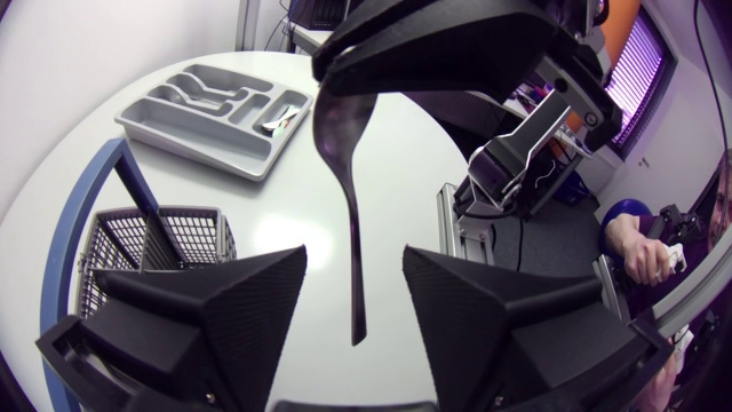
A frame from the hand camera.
Q: How far would I have to move to get from the point at (518, 137) to the point at (328, 370) in a straight line in m?
A: Around 0.408 m.
Q: Could you estimate how far the point at (272, 115) is from the camera in m?
A: Around 0.509 m.
Q: The basket near (149, 240) is how far from the camera in m?
A: Around 0.174 m.
Q: What distance is the point at (518, 137) from the camera at in m?
A: Around 0.336 m.
Q: Is the point at (275, 389) in excess of 0.45 m from the lens?
A: No.
Q: Which is nearest the camera out of the point at (182, 173) and the point at (243, 372)?
A: The point at (243, 372).
Q: How far back from the lens is the point at (328, 370) in m?
A: Around 0.236 m.
Q: Say the depth of the point at (382, 193). Report lengths in m.
A: Around 0.449 m.
